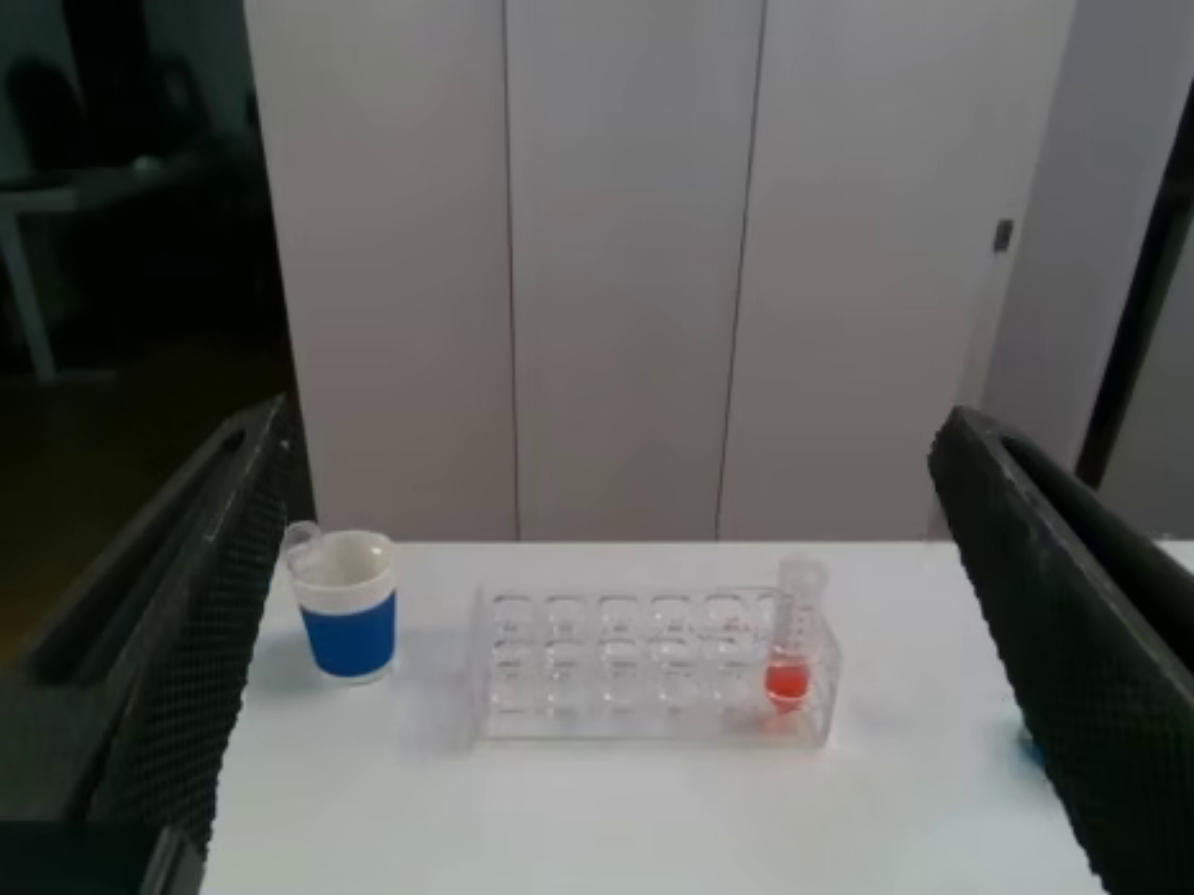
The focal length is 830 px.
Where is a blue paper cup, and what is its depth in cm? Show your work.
Pixel: (339, 562)
Endpoints: (339, 532), (339, 678)
Span in the image = 678 - 532 = 146 px
Actual span ~ 10.5 cm
Distance = focal length * actual span / span in the image = 830 * 10.5 / 146 = 59.7 cm
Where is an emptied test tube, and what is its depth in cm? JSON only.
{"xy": [800, 580], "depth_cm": 50.8}
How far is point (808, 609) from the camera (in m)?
0.51
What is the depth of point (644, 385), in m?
1.54
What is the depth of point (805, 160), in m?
1.30
